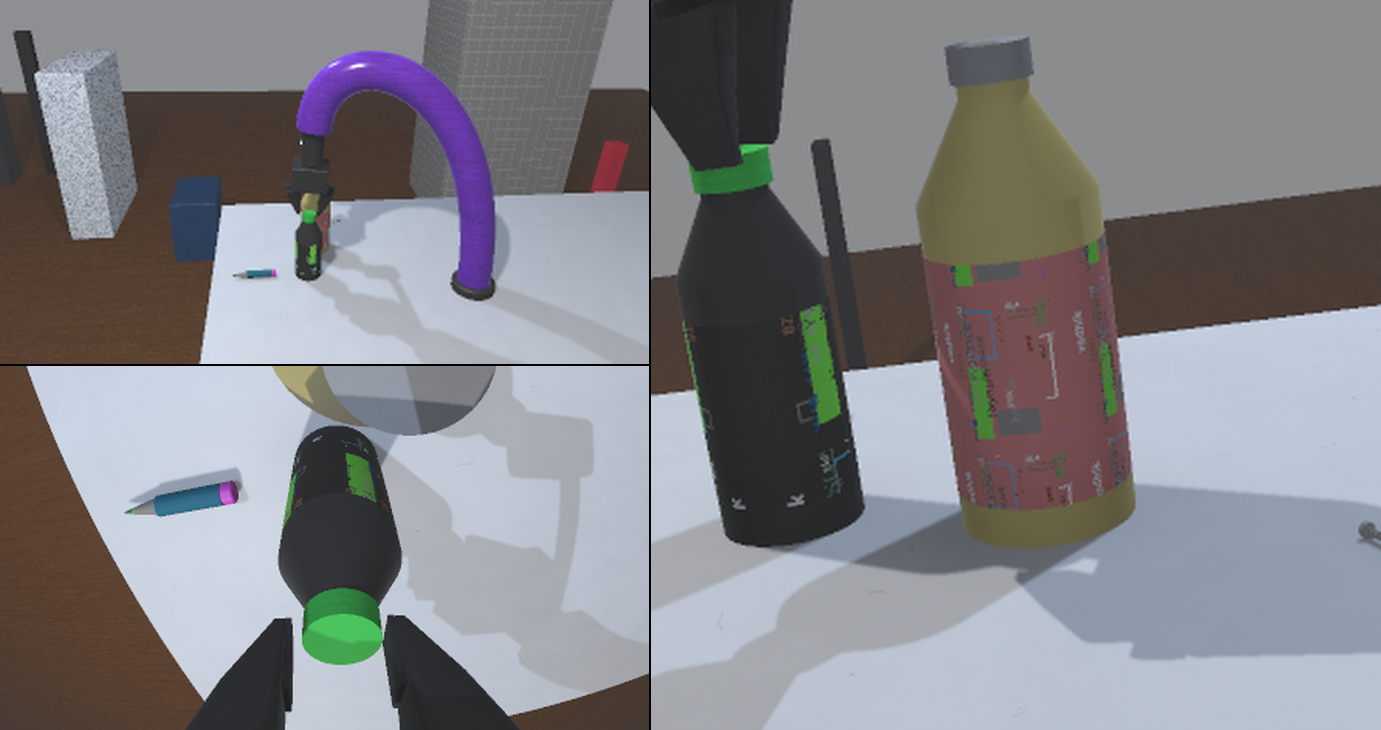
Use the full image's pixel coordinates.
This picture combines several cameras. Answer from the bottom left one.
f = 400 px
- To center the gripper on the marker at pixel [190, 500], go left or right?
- Left
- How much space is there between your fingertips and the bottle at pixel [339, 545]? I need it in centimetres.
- 3.4 centimetres
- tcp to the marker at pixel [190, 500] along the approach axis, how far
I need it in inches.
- 5.3 inches
